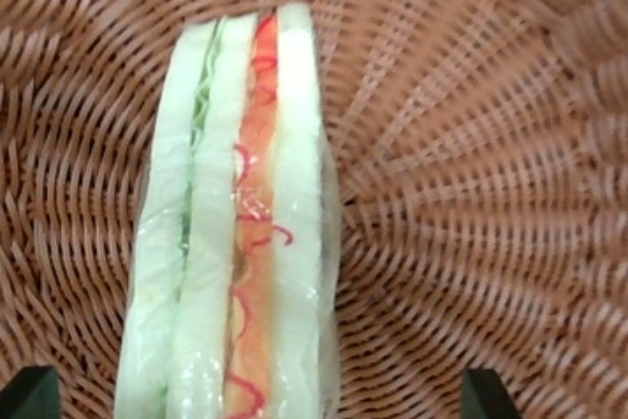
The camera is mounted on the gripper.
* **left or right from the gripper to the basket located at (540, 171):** right
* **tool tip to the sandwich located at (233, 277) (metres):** 0.026
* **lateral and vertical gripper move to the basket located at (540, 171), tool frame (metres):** right 0.095, then up 0.033
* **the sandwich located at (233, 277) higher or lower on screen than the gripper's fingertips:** higher
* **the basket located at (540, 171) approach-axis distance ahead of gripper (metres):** 0.093
